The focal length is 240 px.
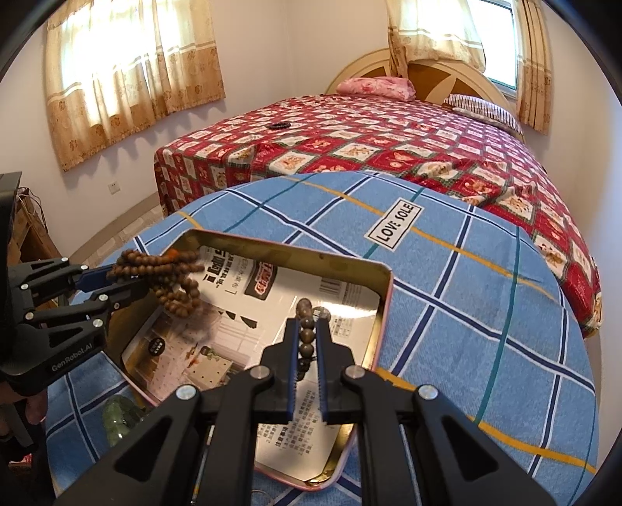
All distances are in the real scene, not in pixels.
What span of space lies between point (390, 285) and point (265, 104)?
103.39 inches

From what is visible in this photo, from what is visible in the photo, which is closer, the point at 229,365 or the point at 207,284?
the point at 229,365

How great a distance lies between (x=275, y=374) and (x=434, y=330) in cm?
14.7

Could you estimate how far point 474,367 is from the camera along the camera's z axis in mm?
135

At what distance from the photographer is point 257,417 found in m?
0.060

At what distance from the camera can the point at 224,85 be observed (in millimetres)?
1631

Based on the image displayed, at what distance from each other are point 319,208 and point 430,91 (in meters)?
2.114

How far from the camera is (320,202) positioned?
293mm

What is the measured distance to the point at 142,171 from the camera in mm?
1488

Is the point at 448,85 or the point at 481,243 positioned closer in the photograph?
the point at 481,243

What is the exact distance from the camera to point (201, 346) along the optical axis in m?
0.177

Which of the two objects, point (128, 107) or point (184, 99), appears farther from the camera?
point (184, 99)

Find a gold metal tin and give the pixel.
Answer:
(383, 296)

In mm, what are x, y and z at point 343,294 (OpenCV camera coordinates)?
(33, 24, 196)

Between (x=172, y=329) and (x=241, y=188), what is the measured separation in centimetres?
23.8

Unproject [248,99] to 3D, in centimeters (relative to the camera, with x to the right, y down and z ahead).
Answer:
(-54.4, -165.2, 190.5)

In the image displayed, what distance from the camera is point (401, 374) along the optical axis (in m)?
0.147

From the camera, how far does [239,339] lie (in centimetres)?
18.1

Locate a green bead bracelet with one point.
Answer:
(117, 417)

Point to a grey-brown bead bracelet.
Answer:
[305, 327]
